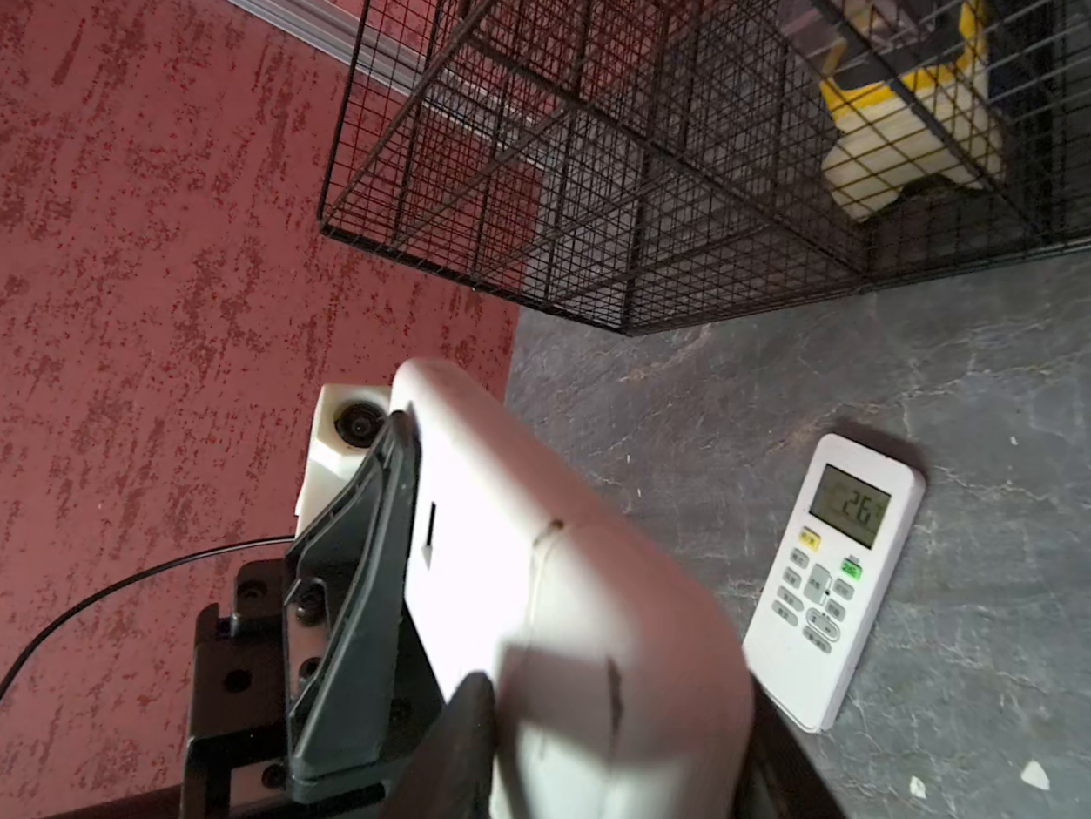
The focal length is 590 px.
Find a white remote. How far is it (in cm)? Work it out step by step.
Position in the image: (858, 500)
Edge pixels: (773, 564), (878, 605)
Span in the image = √((878 - 773)² + (605 - 564)²) = 113 px
Actual span ≈ 5.5 cm
Depth = focal length × actual span / span in the image = 590 × 5.5 / 113 = 28.7 cm
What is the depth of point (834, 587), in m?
0.29
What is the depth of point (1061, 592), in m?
0.23
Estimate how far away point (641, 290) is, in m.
0.50
